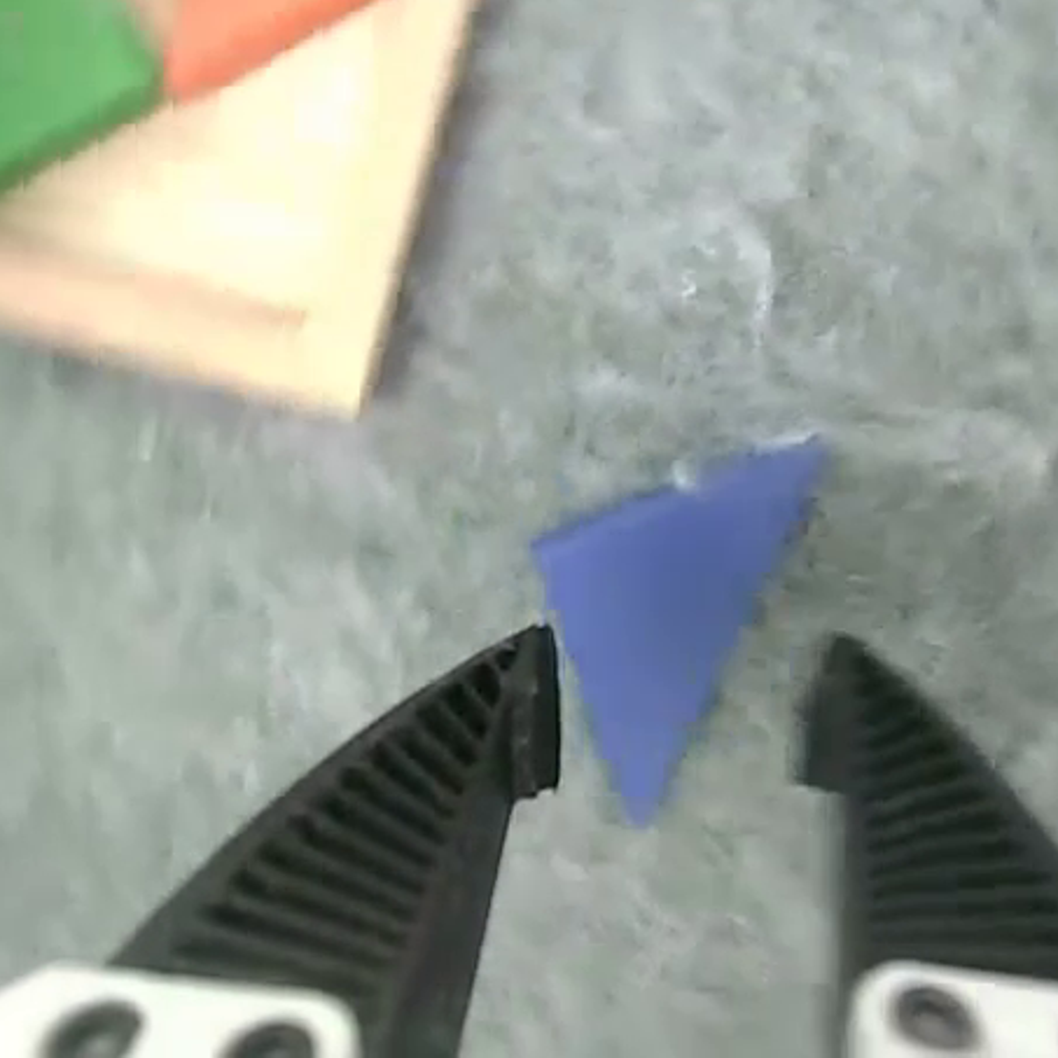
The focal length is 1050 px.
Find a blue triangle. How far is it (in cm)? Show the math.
Pixel: (655, 580)
Opposite edges: (540, 537), (736, 635)
Span in the image = √((736 - 540)² + (635 - 537)²) = 219 px
True span ≈ 3.4 cm
Distance = focal length · true span / span in the image = 1050 · 3.4 / 219 = 16.3 cm
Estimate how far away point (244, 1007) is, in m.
0.07
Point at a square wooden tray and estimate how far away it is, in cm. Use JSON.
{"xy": [218, 246], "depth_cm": 15.2}
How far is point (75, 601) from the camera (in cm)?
15.9
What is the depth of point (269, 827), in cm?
9.1
